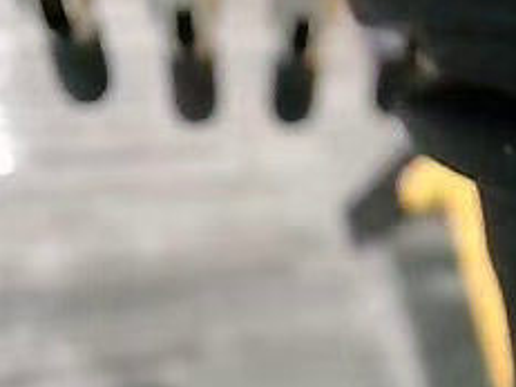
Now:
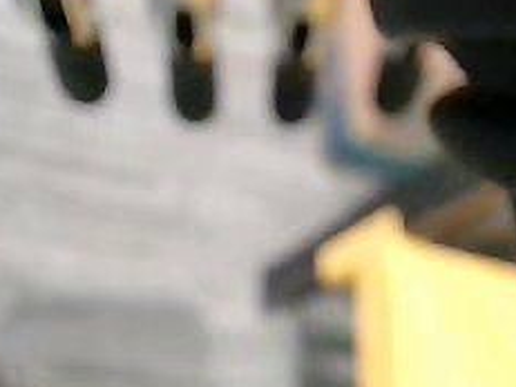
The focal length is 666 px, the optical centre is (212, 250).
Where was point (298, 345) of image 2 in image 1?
[397, 274]
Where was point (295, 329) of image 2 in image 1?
[391, 259]
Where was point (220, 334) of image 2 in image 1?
[316, 278]
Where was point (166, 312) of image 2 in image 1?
[260, 273]
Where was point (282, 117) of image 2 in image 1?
on the gripper
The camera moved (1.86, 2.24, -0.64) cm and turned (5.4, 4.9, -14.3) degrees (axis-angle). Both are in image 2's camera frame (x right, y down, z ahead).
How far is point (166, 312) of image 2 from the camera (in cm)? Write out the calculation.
Same point in image 1: (260, 273)
Lens distortion: small
Without the rotation = (260, 273) rotated by (-5.4, -4.9, 14.3) degrees = (189, 340)
Disparity in y = 340 - 312 = 28 px
Pixels from centre = 340 - 250 = 90 px
Depth = (focal length × move down - pixels from centre × move ahead) / disparity = (666 × 2.24 - 90 × (-0.64)) / 28 = (1491.84 - (-57.6)) / 28 = 1549.44 / 28 = 55.3 cm
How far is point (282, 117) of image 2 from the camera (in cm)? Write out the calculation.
Same point in image 1: it moves with the camera, so can't triangulate
Depth by eye ≈ 18.3 cm
